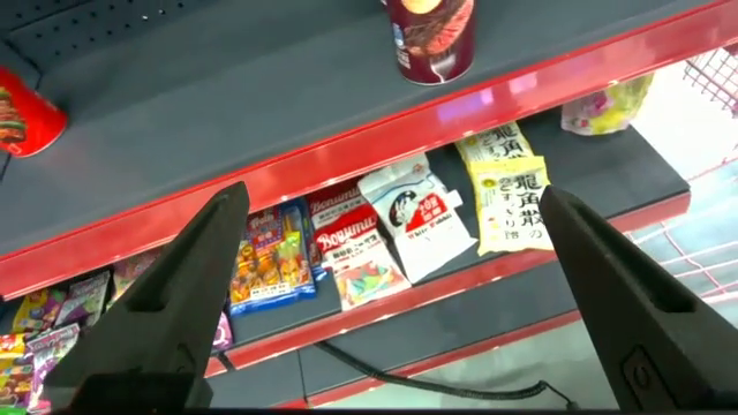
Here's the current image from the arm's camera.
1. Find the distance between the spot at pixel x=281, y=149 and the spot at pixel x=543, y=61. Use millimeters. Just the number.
227
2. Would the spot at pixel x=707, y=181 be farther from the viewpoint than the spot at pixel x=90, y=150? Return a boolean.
True
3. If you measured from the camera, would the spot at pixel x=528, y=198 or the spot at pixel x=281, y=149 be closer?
spot at pixel x=281, y=149
